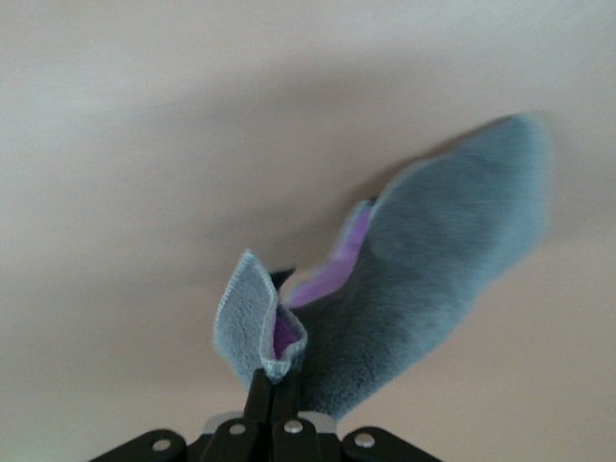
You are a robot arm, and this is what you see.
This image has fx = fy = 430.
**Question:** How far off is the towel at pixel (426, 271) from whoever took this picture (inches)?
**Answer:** Approximately 8.6 inches

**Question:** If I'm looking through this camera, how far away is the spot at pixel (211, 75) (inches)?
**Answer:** Approximately 12.1 inches

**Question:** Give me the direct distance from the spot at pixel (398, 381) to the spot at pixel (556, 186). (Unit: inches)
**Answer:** Approximately 8.2 inches

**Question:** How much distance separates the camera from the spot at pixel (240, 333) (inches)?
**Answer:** Approximately 6.4 inches

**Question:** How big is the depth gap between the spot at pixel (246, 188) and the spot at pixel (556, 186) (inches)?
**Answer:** Approximately 2.0 inches

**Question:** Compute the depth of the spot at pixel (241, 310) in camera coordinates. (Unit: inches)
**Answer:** Approximately 6.5 inches

